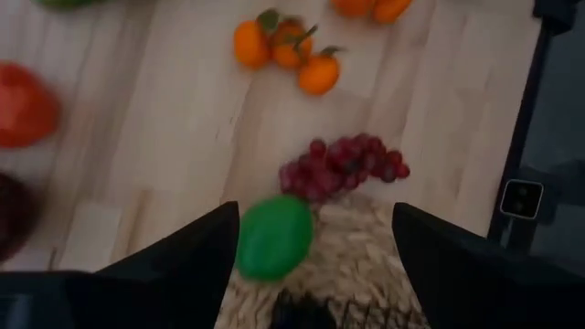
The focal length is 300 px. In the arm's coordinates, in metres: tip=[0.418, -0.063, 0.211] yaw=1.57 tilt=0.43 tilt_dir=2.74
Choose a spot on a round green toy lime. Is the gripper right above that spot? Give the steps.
Round green toy lime: pixel (277, 220)
Where the gripper would land: (273, 196)
Error right in the picture: about 0.001 m
Error up in the picture: about -0.020 m
Picture right, in the arm's axes = (cos(yaw), sin(yaw)) = (cos(1.57), sin(1.57)) = (0.001, 1.000)
Picture up, in the arm's axes = (-sin(yaw), cos(yaw)) = (-1.000, 0.001)
Move = error right * picture right + error up * picture up = 0.001 * (0.001, 1.000) + (-0.020) * (-1.000, 0.001) = (0.020, 0.001) m
Goal = tip + move = (0.418, -0.063) + (0.020, 0.001) = (0.438, -0.062) m
Distance to move = sqrt(0.020^2 + 0.001^2) = 0.02002 m
Lined up (within 0.02 m)? 0.02002 >= 0.02, so no
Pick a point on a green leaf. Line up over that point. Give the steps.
Green leaf: pixel (269, 17)
Where the gripper would land: (273, 196)
Error right in the picture: about -0.005 m
Error up in the picture: about 0.172 m
Picture right, in the arm's axes = (cos(yaw), sin(yaw)) = (cos(1.57), sin(1.57)) = (0.001, 1.000)
Picture up, in the arm's axes = (-sin(yaw), cos(yaw)) = (-1.000, 0.001)
Move = error right * picture right + error up * picture up = -0.005 * (0.001, 1.000) + 0.172 * (-1.000, 0.001) = (-0.172, -0.005) m
Goal = tip + move = (0.418, -0.063) + (-0.172, -0.005) = (0.246, -0.068) m
Distance to move = sqrt((-0.172)^2 + (-0.005)^2) = 0.172 m
Lined up before the move (within 0.02 m)? 0.172 >= 0.02, so no
